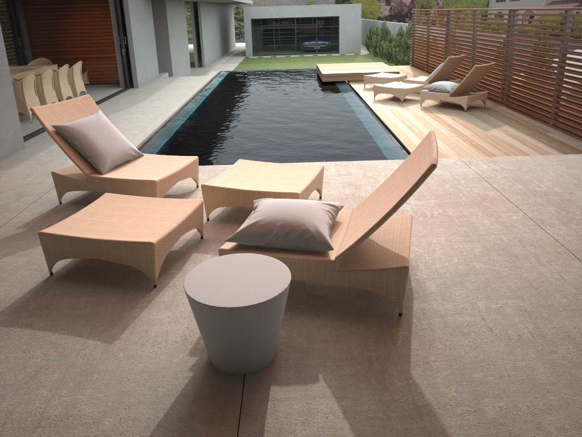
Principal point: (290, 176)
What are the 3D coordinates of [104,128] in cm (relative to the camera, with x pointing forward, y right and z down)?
(438, -163, -41)

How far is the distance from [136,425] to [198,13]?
914 inches

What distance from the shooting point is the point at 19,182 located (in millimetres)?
4898

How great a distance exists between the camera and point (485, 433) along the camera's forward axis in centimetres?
187

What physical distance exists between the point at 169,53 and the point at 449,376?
16344 millimetres

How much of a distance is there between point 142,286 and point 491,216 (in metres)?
2.55

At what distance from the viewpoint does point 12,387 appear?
217cm

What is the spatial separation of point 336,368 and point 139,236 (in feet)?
4.55

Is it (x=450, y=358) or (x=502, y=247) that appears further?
(x=502, y=247)

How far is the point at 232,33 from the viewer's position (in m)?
37.0

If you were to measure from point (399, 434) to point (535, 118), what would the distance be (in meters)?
7.54

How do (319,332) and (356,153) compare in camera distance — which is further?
(356,153)

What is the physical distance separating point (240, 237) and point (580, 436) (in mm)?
1706

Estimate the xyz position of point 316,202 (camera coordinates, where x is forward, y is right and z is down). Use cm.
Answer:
(297, 15, 15)

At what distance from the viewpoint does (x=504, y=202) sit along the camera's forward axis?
4035 mm

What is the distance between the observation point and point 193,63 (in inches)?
1032

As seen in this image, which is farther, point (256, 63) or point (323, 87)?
point (256, 63)

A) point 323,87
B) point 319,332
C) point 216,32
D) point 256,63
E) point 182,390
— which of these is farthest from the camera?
point 216,32

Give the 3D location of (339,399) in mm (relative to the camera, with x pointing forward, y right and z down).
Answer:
(2053, 199, 910)

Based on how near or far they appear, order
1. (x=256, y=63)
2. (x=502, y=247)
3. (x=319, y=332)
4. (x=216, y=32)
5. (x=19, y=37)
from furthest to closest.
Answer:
(x=216, y=32) → (x=256, y=63) → (x=19, y=37) → (x=502, y=247) → (x=319, y=332)

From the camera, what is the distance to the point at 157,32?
1675 cm

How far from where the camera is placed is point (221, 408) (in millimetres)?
2021

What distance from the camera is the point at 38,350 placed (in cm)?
241
